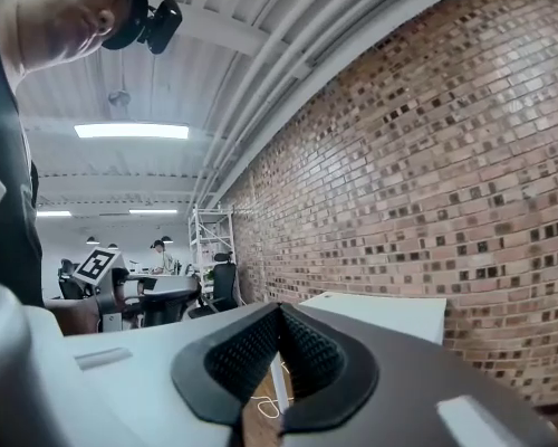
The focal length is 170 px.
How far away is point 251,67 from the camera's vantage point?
3.516 feet

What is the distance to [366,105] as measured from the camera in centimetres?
89.1

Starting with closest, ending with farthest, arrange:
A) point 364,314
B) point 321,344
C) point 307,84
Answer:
point 321,344, point 364,314, point 307,84

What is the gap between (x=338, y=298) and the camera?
3.376ft

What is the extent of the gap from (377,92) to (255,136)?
1662mm

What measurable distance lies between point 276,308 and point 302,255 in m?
1.371

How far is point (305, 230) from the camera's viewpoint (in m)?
1.416

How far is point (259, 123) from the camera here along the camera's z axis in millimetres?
2038

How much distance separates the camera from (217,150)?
226.3cm

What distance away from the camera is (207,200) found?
4.215 metres

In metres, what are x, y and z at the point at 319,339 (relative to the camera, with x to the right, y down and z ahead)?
(0.020, 0.056, 0.072)

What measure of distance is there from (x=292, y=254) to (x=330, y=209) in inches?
23.14

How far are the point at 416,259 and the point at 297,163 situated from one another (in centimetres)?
118.2

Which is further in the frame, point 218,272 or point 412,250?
point 218,272

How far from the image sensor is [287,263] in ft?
5.334

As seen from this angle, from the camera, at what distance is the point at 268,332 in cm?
9.3

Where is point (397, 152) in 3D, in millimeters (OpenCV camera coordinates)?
(655, -392, 776)

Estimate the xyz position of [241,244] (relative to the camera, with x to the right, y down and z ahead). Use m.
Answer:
(-0.571, 0.315, 2.533)

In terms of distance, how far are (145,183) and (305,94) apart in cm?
352.2

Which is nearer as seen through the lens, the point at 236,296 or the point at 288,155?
the point at 288,155

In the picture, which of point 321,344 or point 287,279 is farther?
point 287,279

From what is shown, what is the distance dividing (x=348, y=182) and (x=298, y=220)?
570 mm

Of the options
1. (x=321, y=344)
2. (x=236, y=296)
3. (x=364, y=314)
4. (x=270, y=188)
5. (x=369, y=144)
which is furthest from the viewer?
(x=236, y=296)
